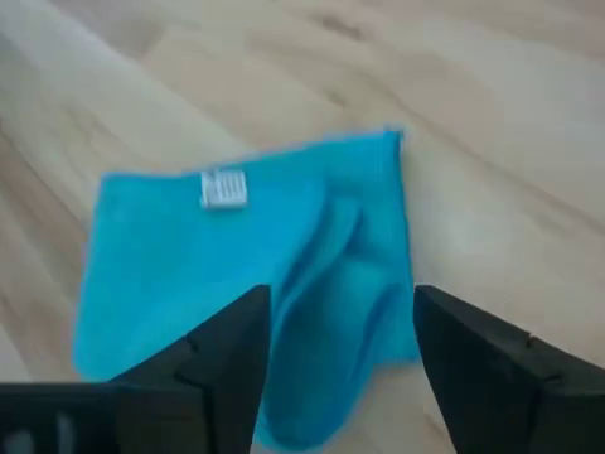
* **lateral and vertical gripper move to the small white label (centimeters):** left 4.7; up 1.2
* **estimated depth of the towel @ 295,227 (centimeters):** 16.3
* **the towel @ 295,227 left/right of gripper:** left
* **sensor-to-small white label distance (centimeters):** 18.0
